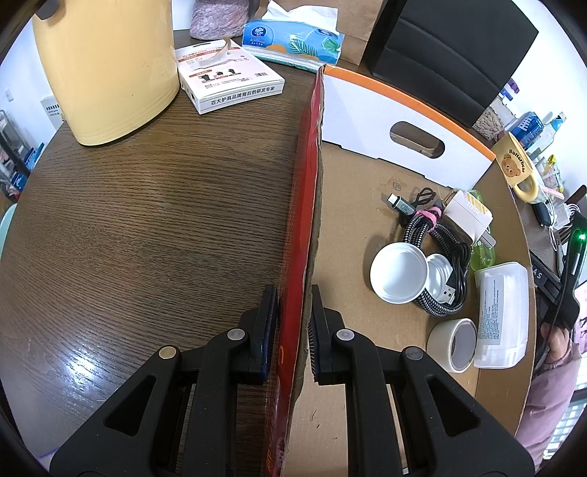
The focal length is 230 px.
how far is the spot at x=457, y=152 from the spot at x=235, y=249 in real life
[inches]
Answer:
9.1
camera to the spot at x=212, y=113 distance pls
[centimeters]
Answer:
18.9
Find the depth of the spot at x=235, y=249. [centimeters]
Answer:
14.6
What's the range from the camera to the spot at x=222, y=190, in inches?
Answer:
6.3
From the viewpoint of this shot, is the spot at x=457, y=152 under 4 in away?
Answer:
no
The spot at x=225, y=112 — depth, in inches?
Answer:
7.6
